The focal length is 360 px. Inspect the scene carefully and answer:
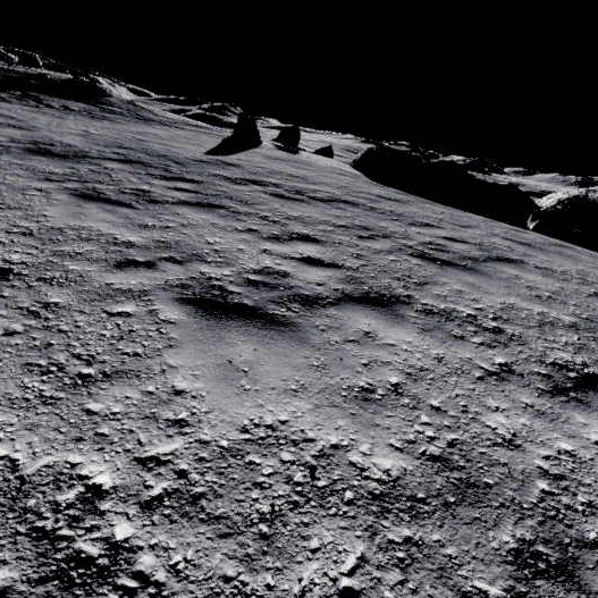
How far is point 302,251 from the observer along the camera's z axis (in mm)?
5423

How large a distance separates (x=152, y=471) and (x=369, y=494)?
115 cm

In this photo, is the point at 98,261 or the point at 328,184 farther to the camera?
the point at 328,184

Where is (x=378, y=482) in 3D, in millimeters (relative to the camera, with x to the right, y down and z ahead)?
(443, 1027, 2016)

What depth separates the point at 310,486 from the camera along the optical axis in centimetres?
193

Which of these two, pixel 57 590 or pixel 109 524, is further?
pixel 109 524

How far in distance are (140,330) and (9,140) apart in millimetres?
9907

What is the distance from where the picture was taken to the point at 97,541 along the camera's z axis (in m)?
1.52

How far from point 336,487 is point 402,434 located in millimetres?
662

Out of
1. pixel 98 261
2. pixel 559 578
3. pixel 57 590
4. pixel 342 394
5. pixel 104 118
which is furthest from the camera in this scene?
pixel 104 118

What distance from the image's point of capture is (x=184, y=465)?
1.91 meters

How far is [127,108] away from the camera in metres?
23.3

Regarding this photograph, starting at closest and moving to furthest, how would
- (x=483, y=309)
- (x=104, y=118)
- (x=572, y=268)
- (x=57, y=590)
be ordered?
(x=57, y=590), (x=483, y=309), (x=572, y=268), (x=104, y=118)

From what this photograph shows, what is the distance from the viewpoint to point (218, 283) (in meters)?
3.98

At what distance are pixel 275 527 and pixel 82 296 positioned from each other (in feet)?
8.69

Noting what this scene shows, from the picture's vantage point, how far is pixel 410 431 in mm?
2417

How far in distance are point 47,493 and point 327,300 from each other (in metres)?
2.96

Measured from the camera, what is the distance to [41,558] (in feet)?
4.70

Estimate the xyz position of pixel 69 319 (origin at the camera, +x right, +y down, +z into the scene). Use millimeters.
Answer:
(-1848, 167, 2917)

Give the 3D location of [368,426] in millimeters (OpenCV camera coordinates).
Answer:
(459, 844, 2399)

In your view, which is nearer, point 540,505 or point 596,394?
point 540,505

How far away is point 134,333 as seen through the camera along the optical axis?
2897 mm

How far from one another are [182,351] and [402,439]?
1.71 m
